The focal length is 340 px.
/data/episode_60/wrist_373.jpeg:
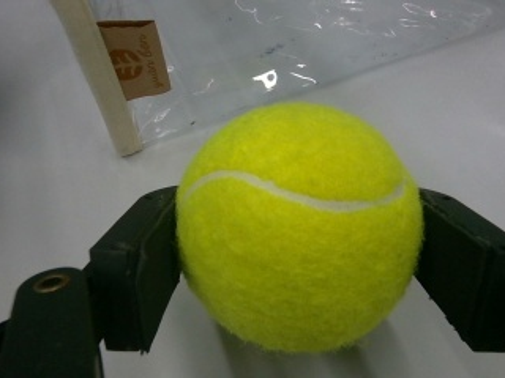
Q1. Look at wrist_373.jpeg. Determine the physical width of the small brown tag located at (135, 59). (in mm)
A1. Approx. 18 mm

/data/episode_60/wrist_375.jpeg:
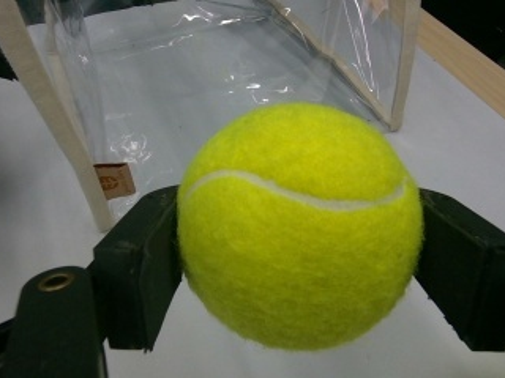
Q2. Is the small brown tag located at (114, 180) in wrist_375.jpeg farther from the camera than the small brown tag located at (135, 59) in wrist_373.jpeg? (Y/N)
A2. Y

